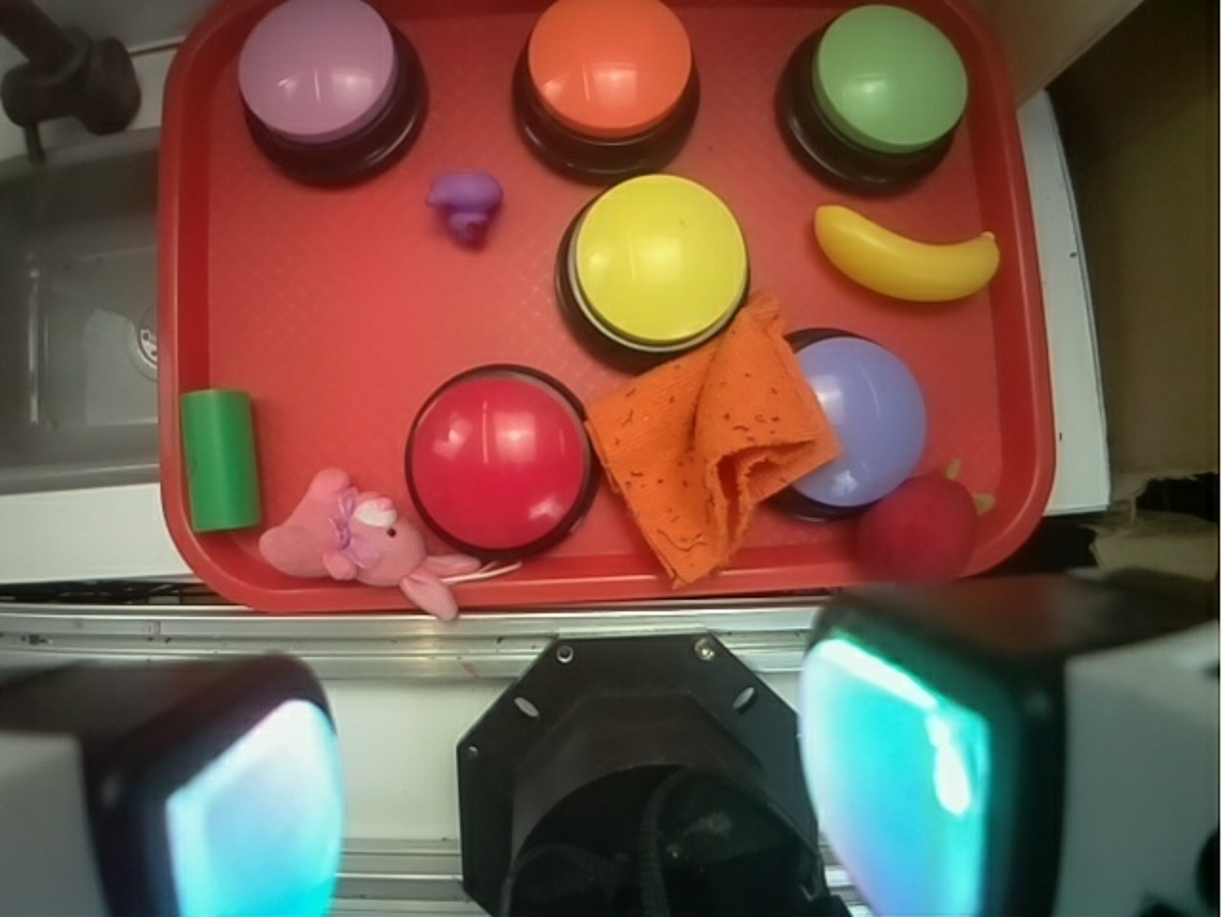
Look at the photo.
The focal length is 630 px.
(1) If the yellow button @ (663, 260) is going to bump into the banana by moving sideways, it has to move which way in the picture, right or left?
[1] right [2] left
Solution: [1]
(2) Suppose a fan blew on the banana from the side that faces the centre of the picture. Which way would it get pushed, right or left?
[1] right [2] left
Solution: [1]
